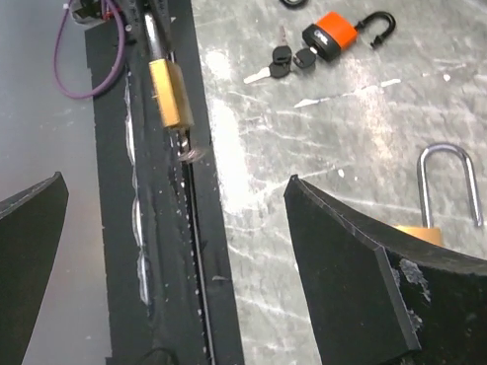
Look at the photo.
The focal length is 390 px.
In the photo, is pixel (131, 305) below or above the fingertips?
Below

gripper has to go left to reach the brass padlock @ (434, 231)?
Nope

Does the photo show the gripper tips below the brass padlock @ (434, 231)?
Nope

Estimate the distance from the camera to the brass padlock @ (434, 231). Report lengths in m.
0.350

